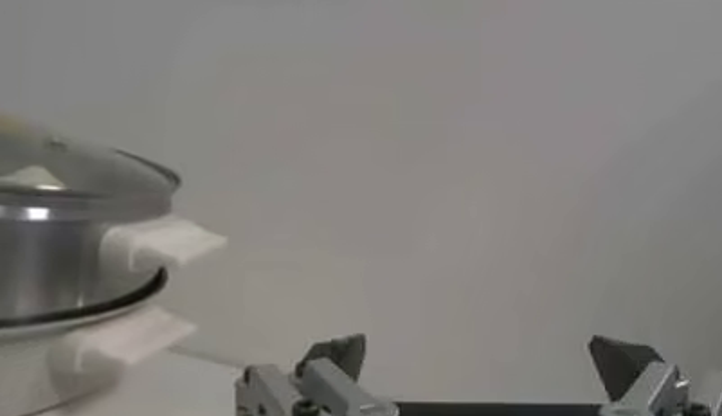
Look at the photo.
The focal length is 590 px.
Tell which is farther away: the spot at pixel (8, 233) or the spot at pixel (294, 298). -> The spot at pixel (294, 298).
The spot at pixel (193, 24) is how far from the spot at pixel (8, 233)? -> 416 mm.
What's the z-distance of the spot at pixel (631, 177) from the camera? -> 590 mm.
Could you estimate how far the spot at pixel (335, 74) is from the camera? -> 643 mm.
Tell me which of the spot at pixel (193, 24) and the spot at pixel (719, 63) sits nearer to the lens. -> The spot at pixel (719, 63).
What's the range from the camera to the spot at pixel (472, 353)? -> 641 mm.
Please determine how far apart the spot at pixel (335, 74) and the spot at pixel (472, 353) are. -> 338 mm.
